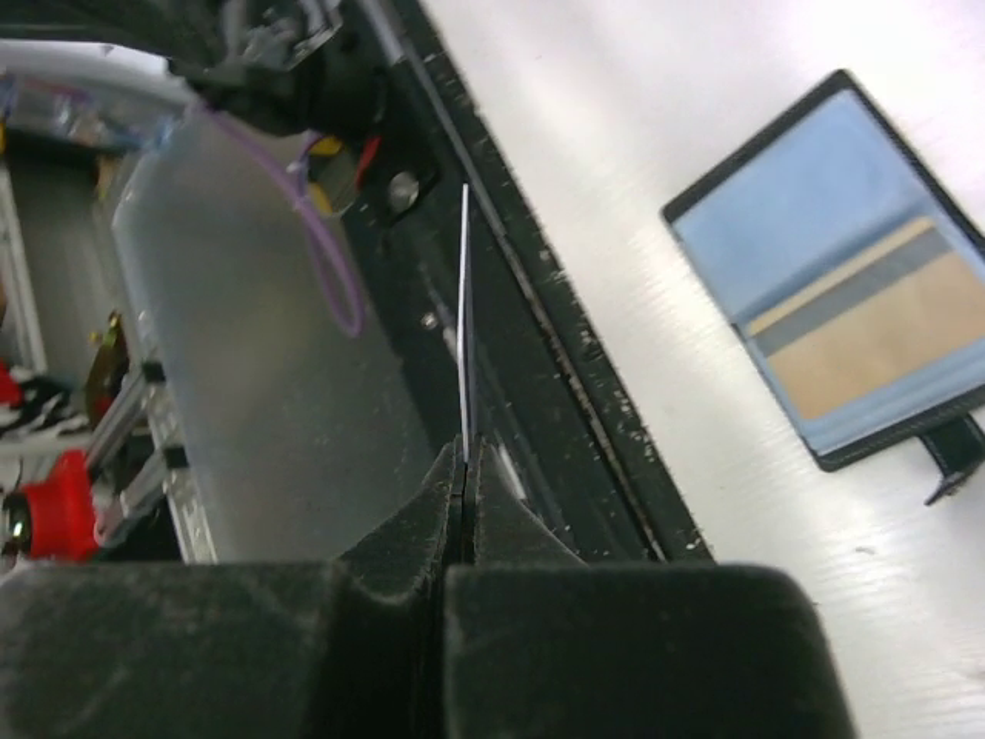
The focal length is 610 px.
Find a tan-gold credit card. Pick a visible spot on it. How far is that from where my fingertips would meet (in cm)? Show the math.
Where the fingertips would meet: at (472, 453), depth ≈ 14.9 cm
Tan-gold credit card: at (901, 307), depth ≈ 25.4 cm
Ahead = object depth - fingertip depth = 25.4 - 14.9 = 10.5 cm
Right of the fingertips ≈ 17.8 cm
Down from the fingertips ≈ -4.8 cm
Distance = √(ahead² + right² + down²) = √(10.5² + 17.8² + (-4.8)²) = 21.2 cm
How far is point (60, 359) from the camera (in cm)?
207.2
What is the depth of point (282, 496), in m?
0.58
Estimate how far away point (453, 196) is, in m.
0.43
